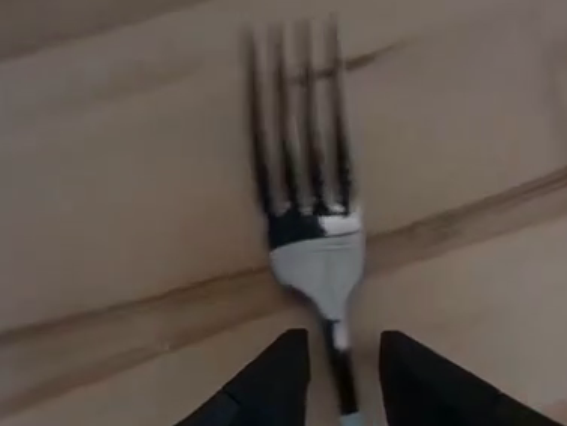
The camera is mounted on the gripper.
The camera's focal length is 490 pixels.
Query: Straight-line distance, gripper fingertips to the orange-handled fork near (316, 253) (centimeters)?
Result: 2.5 centimeters
